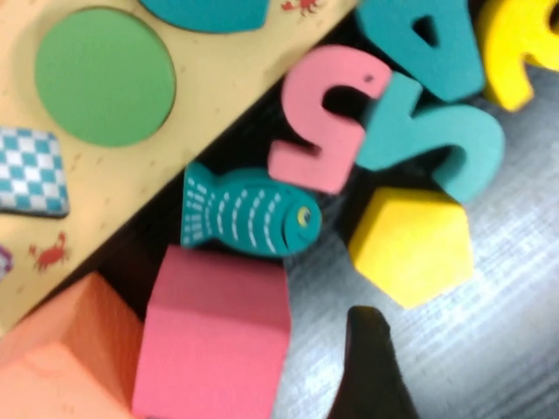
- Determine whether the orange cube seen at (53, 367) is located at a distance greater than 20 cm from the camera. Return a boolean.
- False
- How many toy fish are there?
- One fish
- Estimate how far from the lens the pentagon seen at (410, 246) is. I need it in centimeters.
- About 15.3 cm from the camera.
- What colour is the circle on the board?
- The circle is green.
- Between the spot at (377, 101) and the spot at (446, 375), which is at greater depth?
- The spot at (446, 375) sits farther back.
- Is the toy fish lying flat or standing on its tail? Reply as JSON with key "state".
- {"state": "lying flat"}
